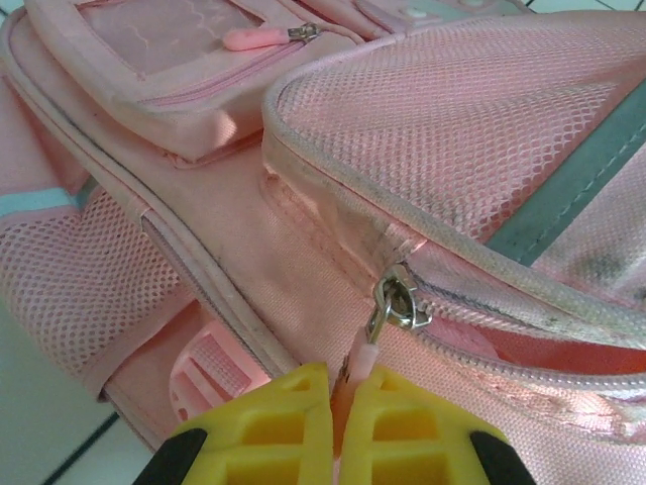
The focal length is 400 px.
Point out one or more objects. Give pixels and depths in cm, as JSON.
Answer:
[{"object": "metal slider", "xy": [400, 301], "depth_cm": 9.2}]

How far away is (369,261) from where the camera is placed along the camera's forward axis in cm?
10.5

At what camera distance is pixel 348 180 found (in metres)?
0.10

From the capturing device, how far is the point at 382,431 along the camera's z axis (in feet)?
0.23

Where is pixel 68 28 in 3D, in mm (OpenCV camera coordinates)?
(-113, -97, 177)

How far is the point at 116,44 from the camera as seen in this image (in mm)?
184

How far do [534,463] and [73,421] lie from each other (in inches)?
7.37

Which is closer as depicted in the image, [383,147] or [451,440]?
[451,440]

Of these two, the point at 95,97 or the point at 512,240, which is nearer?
the point at 512,240

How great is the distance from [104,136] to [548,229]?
15.6cm

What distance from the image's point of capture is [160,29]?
0.19m

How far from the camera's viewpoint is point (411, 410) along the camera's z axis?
72 millimetres

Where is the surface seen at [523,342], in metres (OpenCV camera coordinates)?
(0.052, 0.025, 0.103)

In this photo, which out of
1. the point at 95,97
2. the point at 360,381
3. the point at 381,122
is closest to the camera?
the point at 360,381

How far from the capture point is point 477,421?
0.07 meters

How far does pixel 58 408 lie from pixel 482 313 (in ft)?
0.63

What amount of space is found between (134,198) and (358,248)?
8.2 centimetres

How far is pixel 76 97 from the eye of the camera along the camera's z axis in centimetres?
16.2
